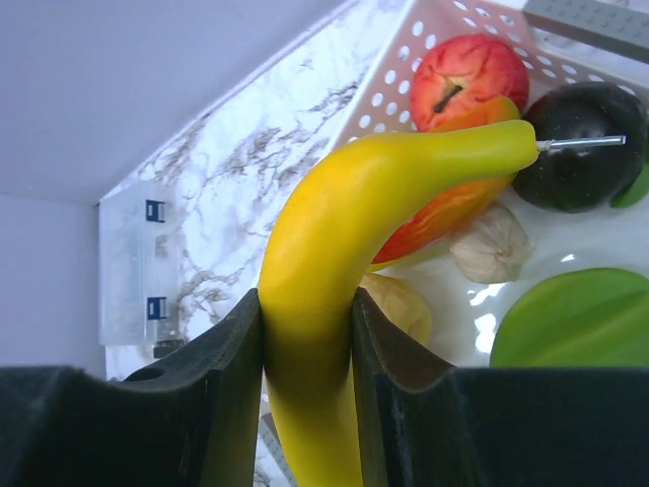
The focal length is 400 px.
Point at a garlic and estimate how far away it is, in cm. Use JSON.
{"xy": [492, 244], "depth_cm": 21.9}
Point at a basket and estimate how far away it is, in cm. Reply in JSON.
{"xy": [390, 96], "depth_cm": 24.4}
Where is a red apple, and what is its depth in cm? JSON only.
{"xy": [461, 71], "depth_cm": 21.5}
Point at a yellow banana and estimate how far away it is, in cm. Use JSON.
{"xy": [345, 223], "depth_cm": 10.9}
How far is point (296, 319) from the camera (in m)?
0.117
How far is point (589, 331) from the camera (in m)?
0.187
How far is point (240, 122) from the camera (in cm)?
44.6
